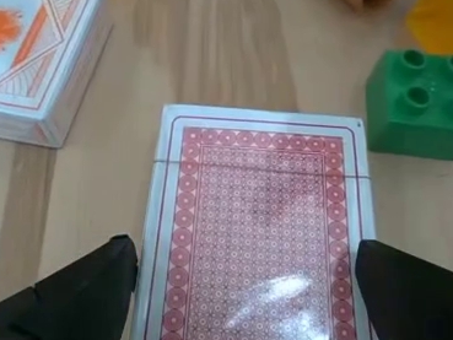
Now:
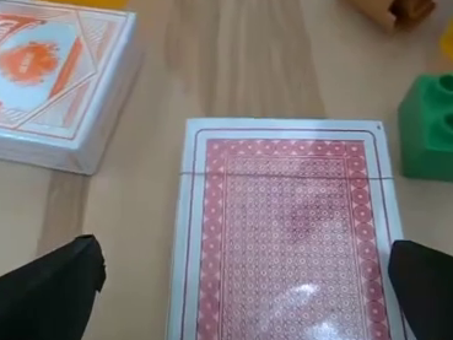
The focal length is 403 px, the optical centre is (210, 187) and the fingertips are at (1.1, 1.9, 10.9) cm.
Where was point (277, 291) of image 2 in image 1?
[246, 286]
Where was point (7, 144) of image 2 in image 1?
out of view
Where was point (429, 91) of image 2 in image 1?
[394, 66]
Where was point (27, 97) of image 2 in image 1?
out of view
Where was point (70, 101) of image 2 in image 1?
[35, 70]
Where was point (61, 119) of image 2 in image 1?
[26, 89]
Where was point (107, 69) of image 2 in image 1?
[73, 38]
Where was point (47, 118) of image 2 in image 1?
[10, 87]
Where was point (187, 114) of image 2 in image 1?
[159, 92]
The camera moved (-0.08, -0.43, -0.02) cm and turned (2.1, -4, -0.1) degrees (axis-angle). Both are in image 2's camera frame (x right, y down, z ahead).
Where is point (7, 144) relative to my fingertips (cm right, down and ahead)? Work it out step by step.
Match in image 1: out of view, so can't triangulate
Depth: about 14.0 cm
Right of the camera = (x - centre x) * depth / focal length = (7 - 210) * 14.0 / 403 = -7.1 cm
Down from the camera = (y - centre y) * depth / focal length = (144 - 187) * 14.0 / 403 = -1.5 cm
From the fingertips = (right, down, depth) - fingertips = (-7.1, -1.5, 14.0) - (1.1, 1.9, 10.9) = (-8.2, -3.4, 3.1) cm
Between the fingers? no
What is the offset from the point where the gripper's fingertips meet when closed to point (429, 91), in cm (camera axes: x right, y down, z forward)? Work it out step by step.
Match in image 1: (394, 66)
Lens distortion: small
Without the rotation = (394, 66) rotated by (-2.1, 4, 0.1) degrees = (427, 78)
Parallax in y = 78 - 91 = -13 px
Pixels from centre = 78 - 187 = -109 px
Depth = (focal length * move down - pixels from centre * move ahead) / parallax = (403 * (-0.43) - (-109) * (-0.02)) / (-13) = (-173.29 - 2.18) / (-13) = -175.47 / (-13) = 13.5 cm
Right of the camera = (x - centre x) * depth / focal length = (429 - 210) * 13.5 / 403 = 7.3 cm
Down from the camera = (y - centre y) * depth / focal length = (91 - 187) * 13.5 / 403 = -3.2 cm
From the fingertips = (right, down, depth) - fingertips = (7.3, -3.2, 13.5) - (1.1, 1.9, 10.9) = (6.2, -5.1, 2.6) cm
Between the fingers? no
